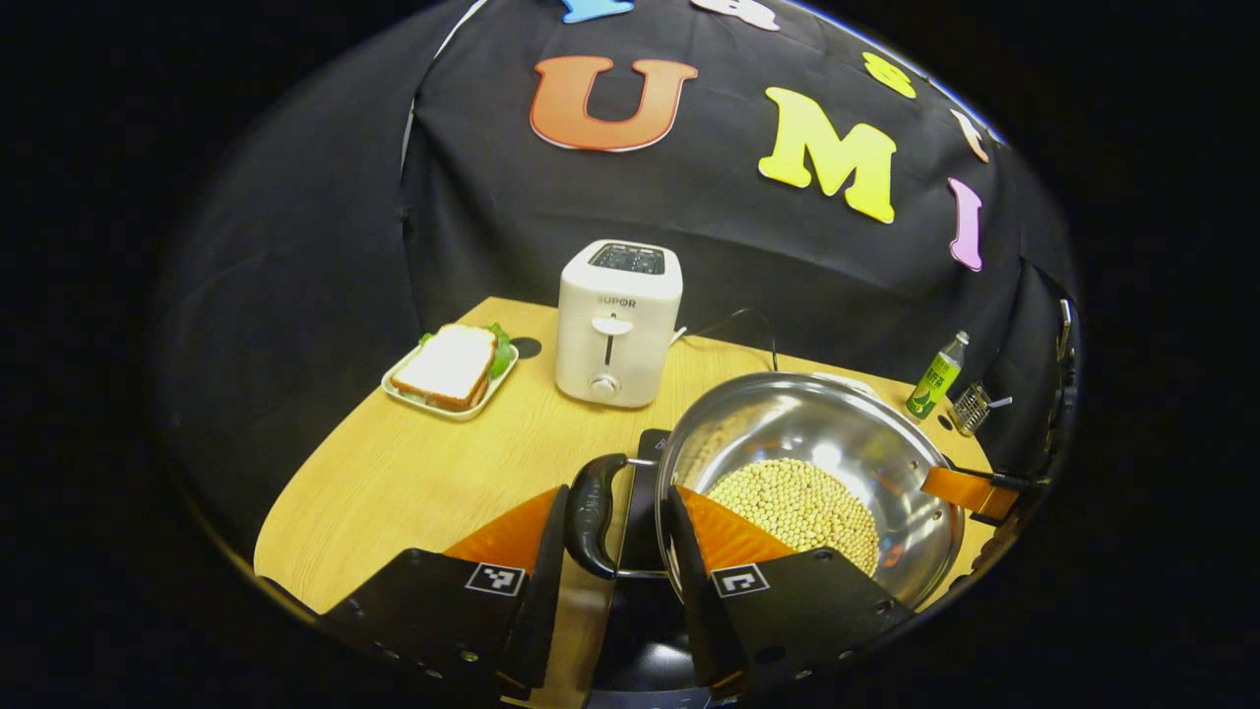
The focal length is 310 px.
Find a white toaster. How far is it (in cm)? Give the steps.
Pixel: (623, 274)
Edges: (558, 315), (673, 331)
Apparent span = sqrt((673 - 558)**2 + (331 - 315)**2) = 116 px
Physical span ~ 10.9 cm
Depth = focal length * physical span / apparent span = 310 * 10.9 / 116 = 29.1 cm
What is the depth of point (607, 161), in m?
0.45
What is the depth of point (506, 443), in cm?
26.7
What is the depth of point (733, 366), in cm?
46.8
